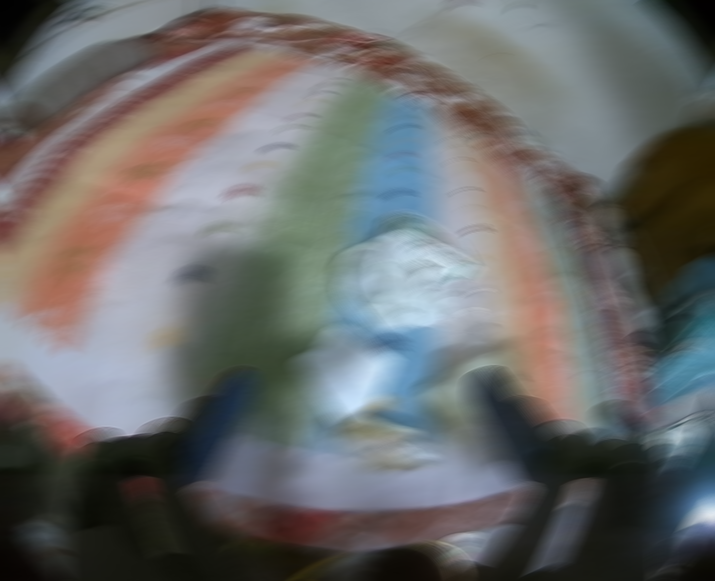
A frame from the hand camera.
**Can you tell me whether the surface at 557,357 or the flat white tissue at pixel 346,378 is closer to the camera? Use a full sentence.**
Between the flat white tissue at pixel 346,378 and the surface at 557,357, the nearer to the camera turns out to be the flat white tissue at pixel 346,378.

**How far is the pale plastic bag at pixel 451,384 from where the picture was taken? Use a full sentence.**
Measured from the camera, the pale plastic bag at pixel 451,384 is 234 mm away.

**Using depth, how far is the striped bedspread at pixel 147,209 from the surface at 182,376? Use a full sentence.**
The estimated distance from the surface at 182,376 to the striped bedspread at pixel 147,209 is 178 mm.

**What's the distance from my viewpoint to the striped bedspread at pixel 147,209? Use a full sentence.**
The picture puts the striped bedspread at pixel 147,209 at a depth of 210 mm.

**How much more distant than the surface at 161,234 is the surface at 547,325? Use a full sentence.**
The surface at 547,325 sits deeper in the scene than the surface at 161,234, by 210 mm.

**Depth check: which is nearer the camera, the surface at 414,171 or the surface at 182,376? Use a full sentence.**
Checking the surface at 414,171 against the surface at 182,376, the one with less depth is the surface at 182,376.

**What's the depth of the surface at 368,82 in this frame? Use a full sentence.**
The camera's distance to the surface at 368,82 comes out to 578 mm.

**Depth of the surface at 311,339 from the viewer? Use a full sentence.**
The estimated depth of the surface at 311,339 from the camera is 232 mm.

